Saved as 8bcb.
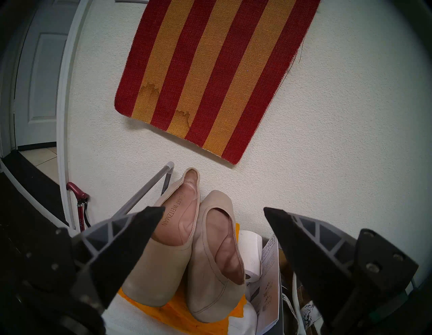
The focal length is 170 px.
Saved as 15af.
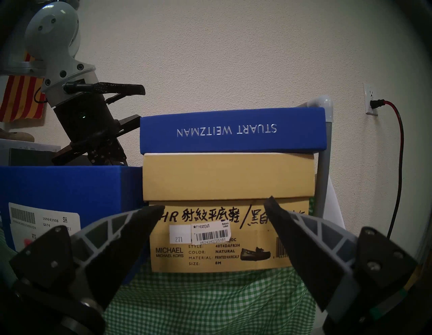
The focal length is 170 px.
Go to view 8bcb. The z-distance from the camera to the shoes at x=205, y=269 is 7.4 inches.
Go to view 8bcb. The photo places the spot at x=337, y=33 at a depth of 10.5 inches.
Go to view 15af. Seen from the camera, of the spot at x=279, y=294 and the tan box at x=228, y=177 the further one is the spot at x=279, y=294.
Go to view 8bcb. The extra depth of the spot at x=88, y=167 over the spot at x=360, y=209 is 4.6 inches.
